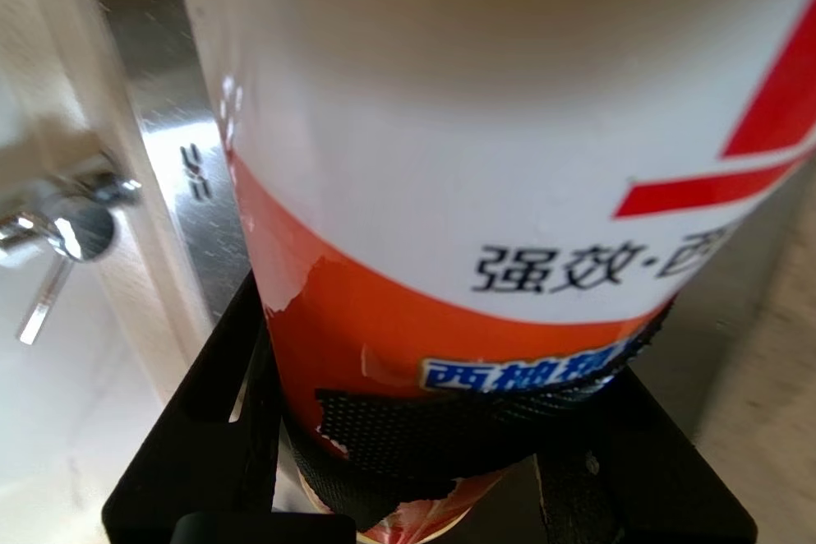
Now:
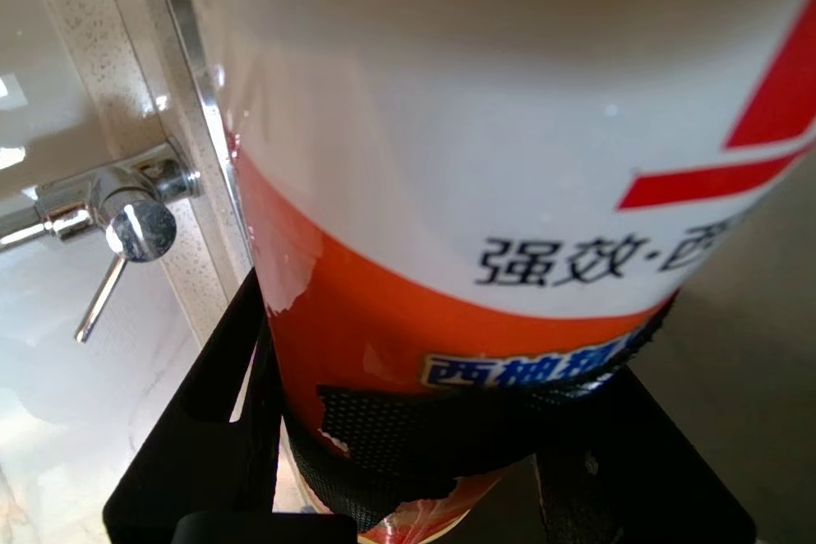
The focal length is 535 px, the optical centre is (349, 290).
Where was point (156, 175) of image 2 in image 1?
[93, 183]
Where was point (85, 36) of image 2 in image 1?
[20, 57]
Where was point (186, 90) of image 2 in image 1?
[124, 105]
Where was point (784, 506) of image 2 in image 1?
hidden
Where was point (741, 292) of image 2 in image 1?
hidden
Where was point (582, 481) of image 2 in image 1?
on the gripper
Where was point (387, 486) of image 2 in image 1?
on the gripper
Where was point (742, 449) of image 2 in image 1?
hidden
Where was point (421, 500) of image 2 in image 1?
on the gripper
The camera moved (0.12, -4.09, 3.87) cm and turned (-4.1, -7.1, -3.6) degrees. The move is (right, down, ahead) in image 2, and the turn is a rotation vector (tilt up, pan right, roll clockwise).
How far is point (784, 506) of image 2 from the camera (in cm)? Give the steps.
Match in image 1: hidden, so can't triangulate
Estimated depth ≈ 35.7 cm
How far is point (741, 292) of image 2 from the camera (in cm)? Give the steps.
Match in image 1: hidden, so can't triangulate
Estimated depth ≈ 32.9 cm
